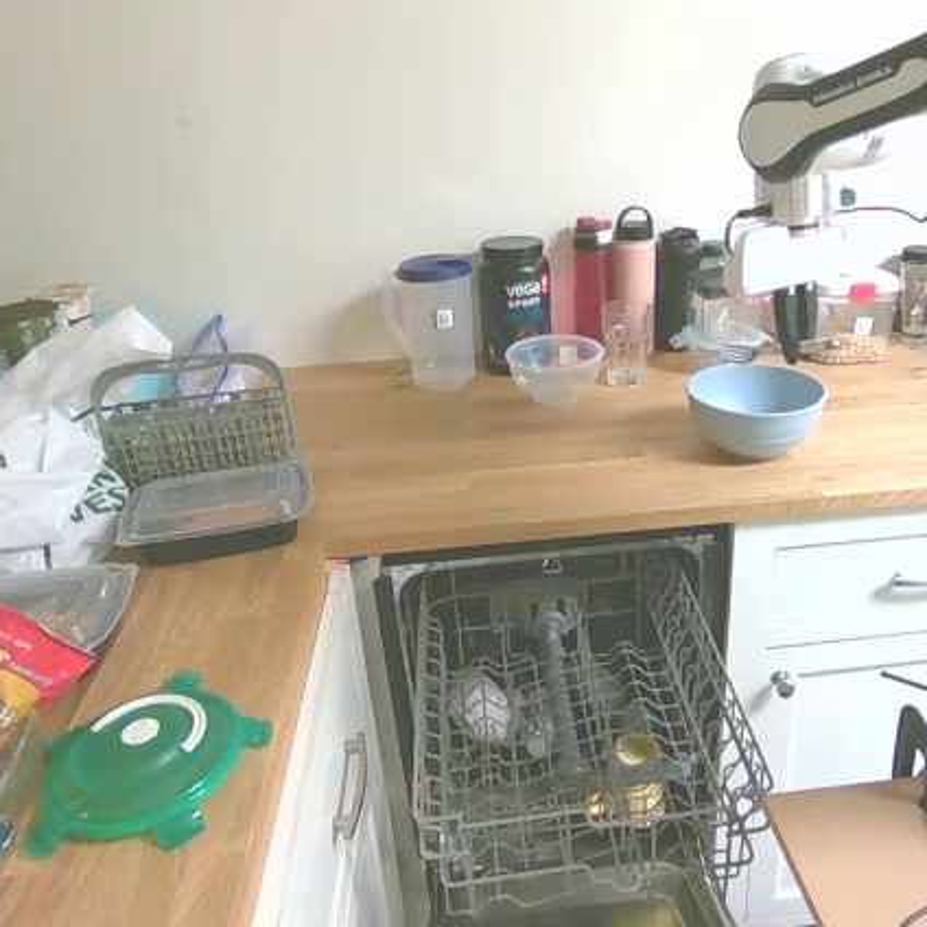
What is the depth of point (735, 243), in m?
1.00
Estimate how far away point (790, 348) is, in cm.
107.1
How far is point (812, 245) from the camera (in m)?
1.04
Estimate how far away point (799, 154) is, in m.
0.85
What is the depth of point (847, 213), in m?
1.04
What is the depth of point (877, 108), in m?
0.78
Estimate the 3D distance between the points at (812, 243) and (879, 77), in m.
0.29
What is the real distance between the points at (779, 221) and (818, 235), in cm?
6.4
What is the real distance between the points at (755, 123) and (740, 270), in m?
0.18
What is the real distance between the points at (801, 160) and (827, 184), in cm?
15.9
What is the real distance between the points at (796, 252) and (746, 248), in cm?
7.9
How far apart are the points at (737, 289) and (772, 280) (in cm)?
4.7
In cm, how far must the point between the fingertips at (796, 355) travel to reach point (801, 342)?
1.8
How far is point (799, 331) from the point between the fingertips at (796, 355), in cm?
3.5
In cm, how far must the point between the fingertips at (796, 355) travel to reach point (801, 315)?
5.1
